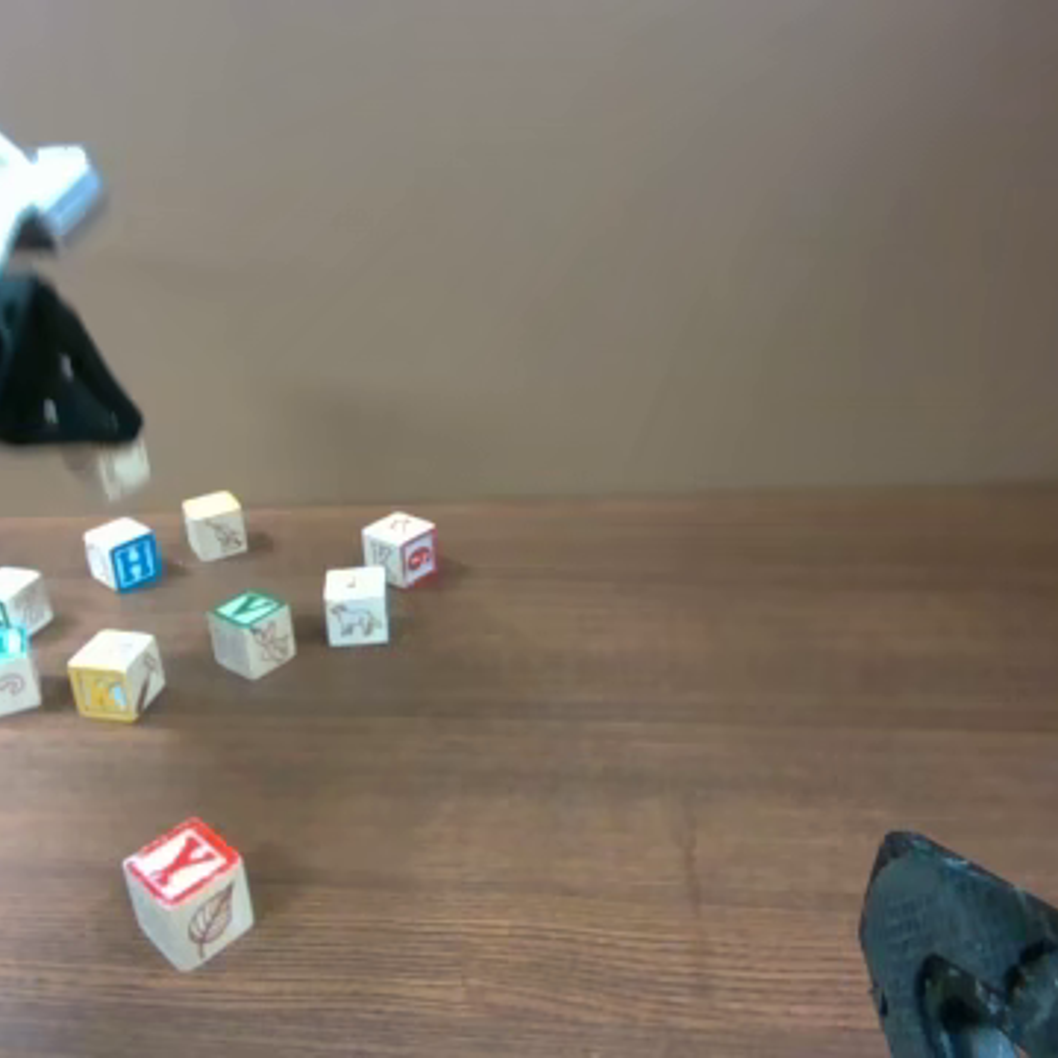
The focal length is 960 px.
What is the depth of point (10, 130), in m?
0.57
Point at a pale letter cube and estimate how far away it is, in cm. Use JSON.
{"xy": [189, 891], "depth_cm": 30.5}
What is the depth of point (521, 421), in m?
0.62
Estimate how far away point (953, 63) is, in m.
0.52
